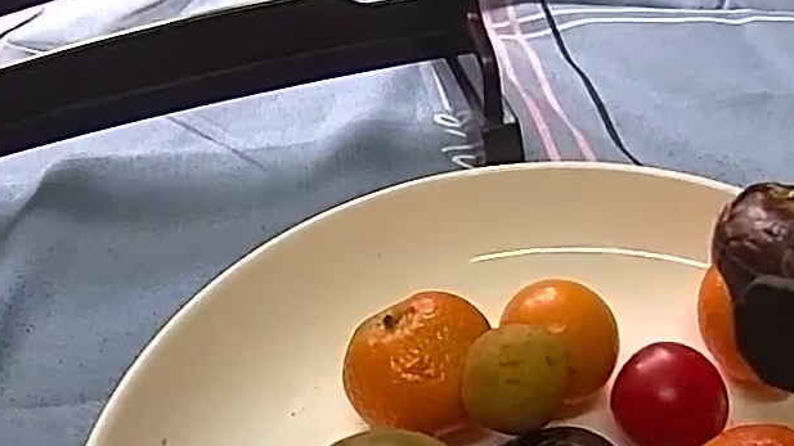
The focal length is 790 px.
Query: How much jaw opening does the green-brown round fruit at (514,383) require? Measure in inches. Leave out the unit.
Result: 1.0
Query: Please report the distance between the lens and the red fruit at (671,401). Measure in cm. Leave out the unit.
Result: 19.4
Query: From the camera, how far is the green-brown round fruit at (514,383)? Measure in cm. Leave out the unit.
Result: 18.8
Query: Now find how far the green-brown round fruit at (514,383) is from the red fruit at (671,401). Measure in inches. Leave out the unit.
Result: 1.7
